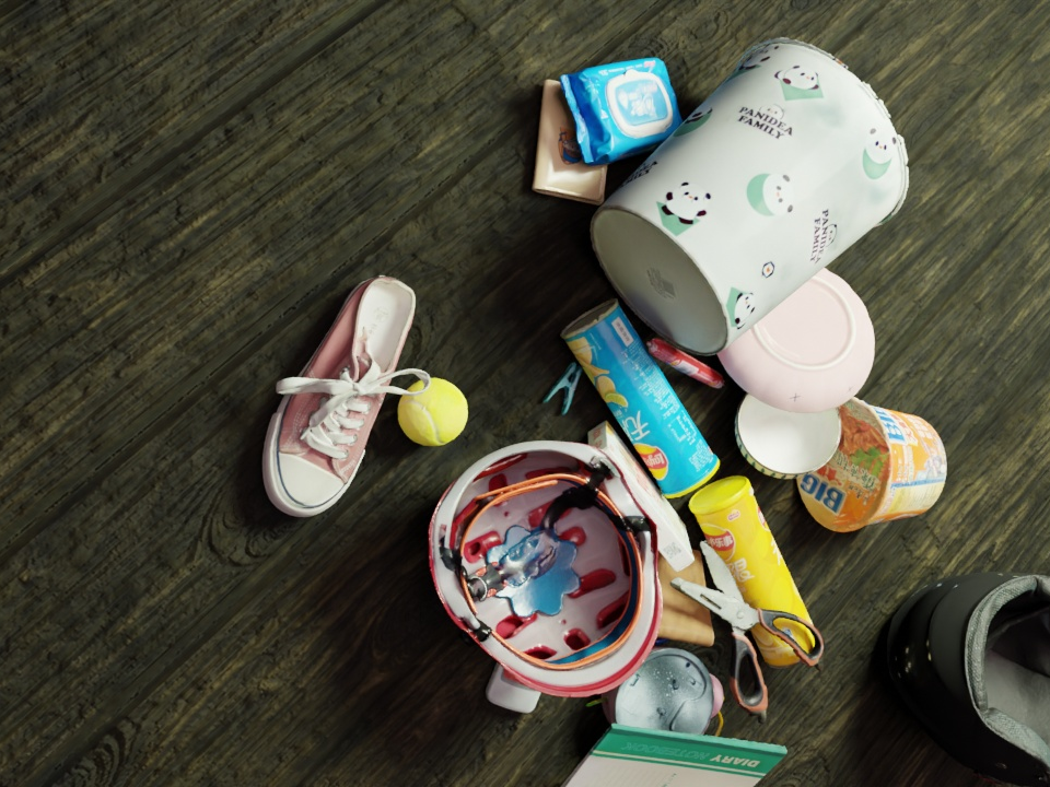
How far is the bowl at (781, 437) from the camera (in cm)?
112.5
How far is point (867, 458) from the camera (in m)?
1.093
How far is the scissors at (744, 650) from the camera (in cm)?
106.3
